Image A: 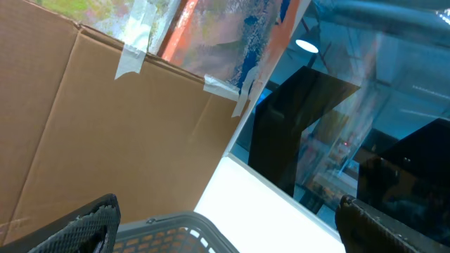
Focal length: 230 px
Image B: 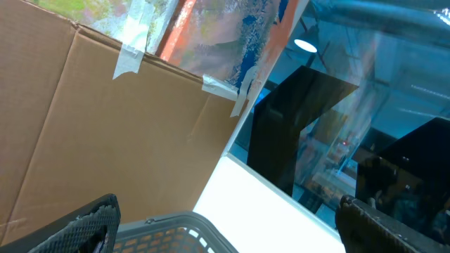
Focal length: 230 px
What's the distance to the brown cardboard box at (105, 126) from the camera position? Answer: Close to 49.6 cm.
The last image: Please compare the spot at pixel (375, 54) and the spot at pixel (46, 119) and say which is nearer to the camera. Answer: The spot at pixel (46, 119) sits closer.
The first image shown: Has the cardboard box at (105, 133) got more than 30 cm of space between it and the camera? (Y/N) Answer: Y
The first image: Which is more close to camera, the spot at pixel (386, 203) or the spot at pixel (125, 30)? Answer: Pretty sure it's the spot at pixel (125, 30).
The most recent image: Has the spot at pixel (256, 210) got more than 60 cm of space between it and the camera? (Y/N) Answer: Y
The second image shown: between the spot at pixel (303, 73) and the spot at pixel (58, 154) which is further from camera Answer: The spot at pixel (303, 73) is further.
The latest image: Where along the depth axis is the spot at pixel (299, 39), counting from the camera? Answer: The camera is 83.5 cm from the spot at pixel (299, 39).
